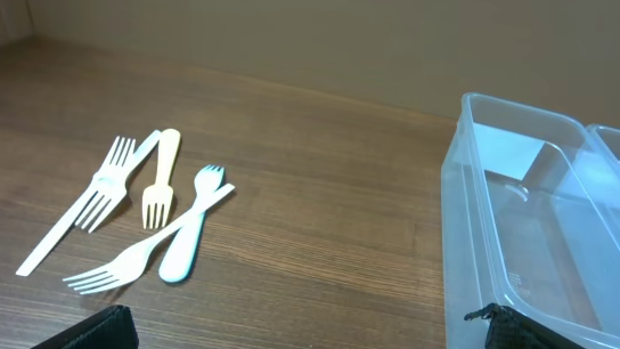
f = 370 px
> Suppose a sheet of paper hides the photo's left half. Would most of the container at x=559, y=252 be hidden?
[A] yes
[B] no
[B] no
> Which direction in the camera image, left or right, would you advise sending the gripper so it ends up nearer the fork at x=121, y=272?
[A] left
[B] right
[A] left
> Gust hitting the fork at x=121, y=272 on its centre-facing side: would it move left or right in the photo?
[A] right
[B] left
[B] left
